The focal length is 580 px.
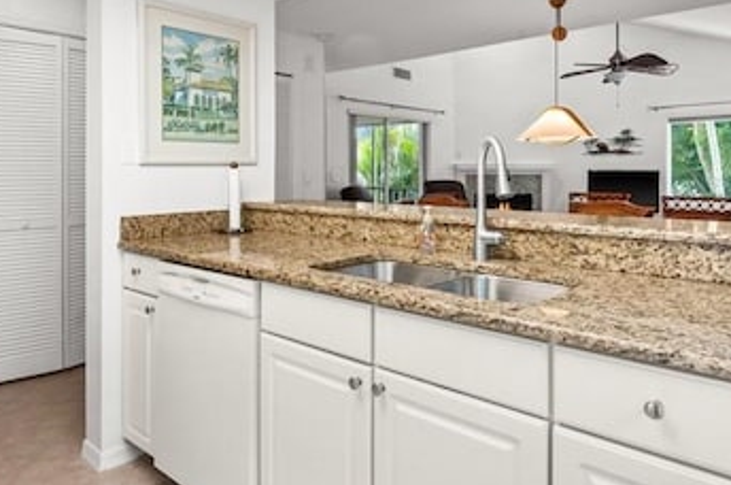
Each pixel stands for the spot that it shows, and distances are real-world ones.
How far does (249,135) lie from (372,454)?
6.05 feet

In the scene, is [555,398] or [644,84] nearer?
[555,398]

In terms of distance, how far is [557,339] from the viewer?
3.70ft

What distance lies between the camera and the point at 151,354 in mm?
2261

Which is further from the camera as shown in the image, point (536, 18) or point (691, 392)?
point (536, 18)

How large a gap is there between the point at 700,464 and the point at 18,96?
3.49m

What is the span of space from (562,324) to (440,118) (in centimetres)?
804

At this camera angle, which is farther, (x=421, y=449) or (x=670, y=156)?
(x=670, y=156)

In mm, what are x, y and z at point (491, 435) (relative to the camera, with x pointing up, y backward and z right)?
(-395, -1267, 267)

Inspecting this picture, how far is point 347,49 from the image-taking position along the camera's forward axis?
19.3 ft

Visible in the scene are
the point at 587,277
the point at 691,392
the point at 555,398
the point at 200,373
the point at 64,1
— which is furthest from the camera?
the point at 64,1

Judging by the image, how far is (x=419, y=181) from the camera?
8701mm

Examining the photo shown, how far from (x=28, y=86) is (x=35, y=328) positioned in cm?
136

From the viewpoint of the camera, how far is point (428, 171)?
8.74 meters

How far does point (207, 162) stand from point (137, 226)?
0.46m

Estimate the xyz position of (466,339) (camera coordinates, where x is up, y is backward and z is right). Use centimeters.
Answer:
(-20, -129, 22)

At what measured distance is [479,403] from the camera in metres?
1.28

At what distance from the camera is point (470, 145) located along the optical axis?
925 centimetres

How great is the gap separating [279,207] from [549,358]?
69.9 inches

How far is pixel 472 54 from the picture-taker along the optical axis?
361 inches

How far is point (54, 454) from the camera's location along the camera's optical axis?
2.58 m

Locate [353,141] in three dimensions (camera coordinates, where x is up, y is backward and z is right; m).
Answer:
(1.31, -7.29, -0.14)

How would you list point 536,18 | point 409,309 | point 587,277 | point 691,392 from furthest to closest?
1. point 536,18
2. point 587,277
3. point 409,309
4. point 691,392
